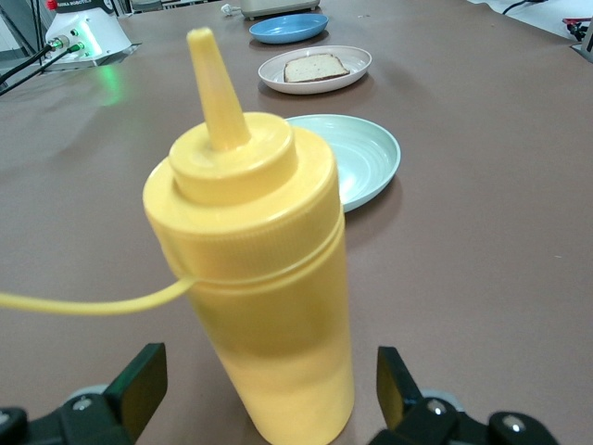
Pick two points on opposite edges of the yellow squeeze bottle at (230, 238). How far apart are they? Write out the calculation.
Real span ≈ 5.6 cm
Edges: (161, 242), (343, 232)
Span in pixels = √((343 − 161)² + (242 − 232)²) = 182 px
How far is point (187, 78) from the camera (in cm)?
73.5
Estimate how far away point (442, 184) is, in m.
0.36
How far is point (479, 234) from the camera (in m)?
0.30
